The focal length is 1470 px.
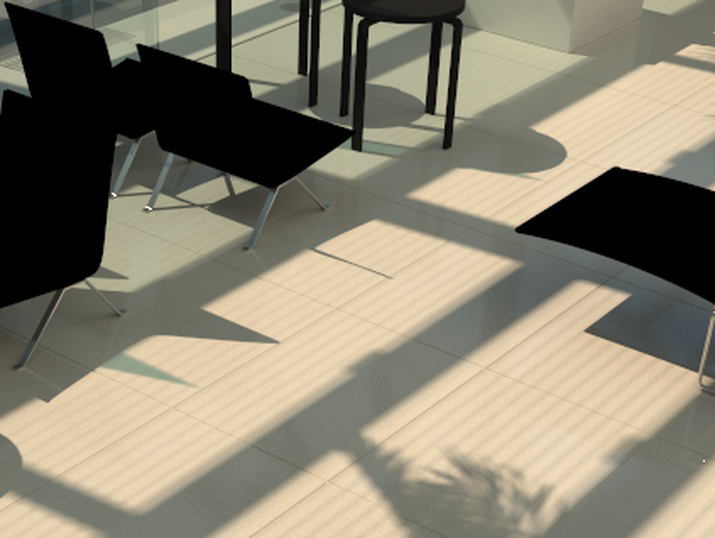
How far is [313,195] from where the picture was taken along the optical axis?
25.4 ft

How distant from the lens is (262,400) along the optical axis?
6.20m

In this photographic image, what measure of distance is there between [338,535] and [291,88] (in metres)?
4.55

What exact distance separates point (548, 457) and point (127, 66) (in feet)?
12.9

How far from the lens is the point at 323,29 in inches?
410

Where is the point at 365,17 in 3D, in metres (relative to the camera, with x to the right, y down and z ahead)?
(0.04, -1.32, 8.30)

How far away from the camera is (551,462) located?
232 inches

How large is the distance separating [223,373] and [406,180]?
2.26 metres

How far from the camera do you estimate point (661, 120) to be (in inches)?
362

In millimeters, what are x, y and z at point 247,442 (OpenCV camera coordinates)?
(-442, 693, 5912)

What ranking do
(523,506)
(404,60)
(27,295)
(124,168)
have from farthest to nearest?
(404,60)
(124,168)
(27,295)
(523,506)

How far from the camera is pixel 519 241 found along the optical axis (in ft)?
25.1

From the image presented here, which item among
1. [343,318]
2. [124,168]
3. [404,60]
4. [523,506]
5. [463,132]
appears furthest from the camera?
[404,60]

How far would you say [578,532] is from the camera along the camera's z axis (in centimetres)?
548

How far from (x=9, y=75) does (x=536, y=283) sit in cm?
328

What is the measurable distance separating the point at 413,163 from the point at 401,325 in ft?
6.09

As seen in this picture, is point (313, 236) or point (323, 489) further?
point (313, 236)

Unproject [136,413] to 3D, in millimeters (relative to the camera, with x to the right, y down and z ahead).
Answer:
(-916, 592, 6063)

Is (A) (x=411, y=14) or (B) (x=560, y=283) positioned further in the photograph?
(A) (x=411, y=14)

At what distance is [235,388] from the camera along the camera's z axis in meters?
6.28

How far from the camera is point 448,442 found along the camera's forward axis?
5.98 meters

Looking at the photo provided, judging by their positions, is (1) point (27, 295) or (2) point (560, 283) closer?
(1) point (27, 295)

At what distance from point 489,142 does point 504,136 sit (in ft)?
0.49
